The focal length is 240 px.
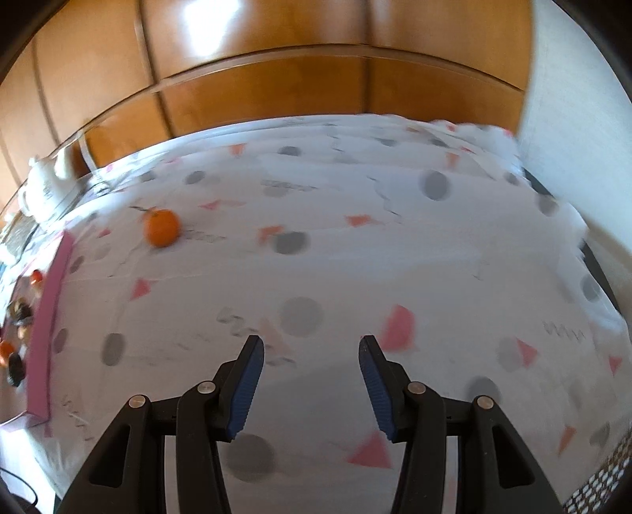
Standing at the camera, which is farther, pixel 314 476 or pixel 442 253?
pixel 442 253

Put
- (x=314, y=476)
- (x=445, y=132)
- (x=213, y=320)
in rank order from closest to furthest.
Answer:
(x=314, y=476) → (x=213, y=320) → (x=445, y=132)

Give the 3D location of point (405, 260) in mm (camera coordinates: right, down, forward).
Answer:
(77, -13, 187)

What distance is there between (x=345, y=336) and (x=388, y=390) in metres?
0.08

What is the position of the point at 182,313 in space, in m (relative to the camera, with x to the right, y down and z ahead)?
(-0.100, 0.029, 0.171)

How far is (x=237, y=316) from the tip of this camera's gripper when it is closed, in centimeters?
6.6

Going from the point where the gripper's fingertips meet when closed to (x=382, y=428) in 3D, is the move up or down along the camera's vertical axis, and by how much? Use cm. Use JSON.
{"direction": "down", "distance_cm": 1.7}

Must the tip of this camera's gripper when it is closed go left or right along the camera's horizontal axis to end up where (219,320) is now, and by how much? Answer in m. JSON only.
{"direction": "left", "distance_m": 0.067}

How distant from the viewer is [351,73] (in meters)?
0.30

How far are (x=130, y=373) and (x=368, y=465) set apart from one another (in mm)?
175

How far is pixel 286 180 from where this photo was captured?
0.900ft

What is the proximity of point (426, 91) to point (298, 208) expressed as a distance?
0.36 m

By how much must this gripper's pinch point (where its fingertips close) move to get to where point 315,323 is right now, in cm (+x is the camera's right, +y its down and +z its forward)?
(0.2, -0.5, 3.1)

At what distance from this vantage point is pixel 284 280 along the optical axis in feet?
0.60

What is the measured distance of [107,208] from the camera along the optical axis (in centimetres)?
28.4

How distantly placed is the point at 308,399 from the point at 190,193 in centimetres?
27.5

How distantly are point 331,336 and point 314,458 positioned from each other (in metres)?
0.08

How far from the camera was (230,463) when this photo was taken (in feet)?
0.34

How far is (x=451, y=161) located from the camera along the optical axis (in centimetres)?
27.4

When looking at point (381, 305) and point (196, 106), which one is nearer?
point (381, 305)

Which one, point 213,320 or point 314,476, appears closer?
point 314,476

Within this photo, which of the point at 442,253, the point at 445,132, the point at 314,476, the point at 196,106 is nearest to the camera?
the point at 314,476

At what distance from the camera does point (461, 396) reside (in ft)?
0.39

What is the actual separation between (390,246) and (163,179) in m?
0.33

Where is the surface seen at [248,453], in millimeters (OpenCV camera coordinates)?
(-35, 100, 107)

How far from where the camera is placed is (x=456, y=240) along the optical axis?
19.5 centimetres

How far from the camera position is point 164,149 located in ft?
1.20
